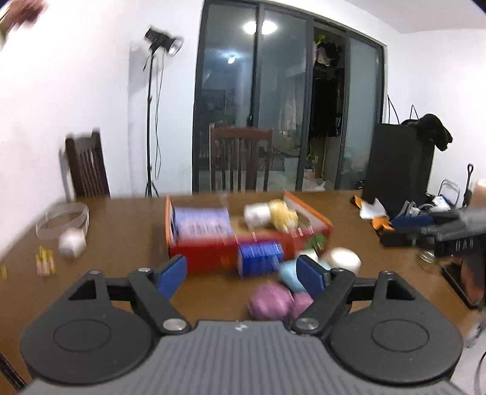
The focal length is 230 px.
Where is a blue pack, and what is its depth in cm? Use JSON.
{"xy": [259, 258], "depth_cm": 37.6}
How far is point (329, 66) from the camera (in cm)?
264.5
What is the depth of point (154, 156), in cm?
186.6
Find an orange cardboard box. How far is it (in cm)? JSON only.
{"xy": [306, 216], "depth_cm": 53.3}
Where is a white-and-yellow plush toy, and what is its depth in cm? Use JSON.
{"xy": [274, 213], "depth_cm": 55.5}
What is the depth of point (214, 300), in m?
0.33
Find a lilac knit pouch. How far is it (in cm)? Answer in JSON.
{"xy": [202, 225], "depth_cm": 46.1}
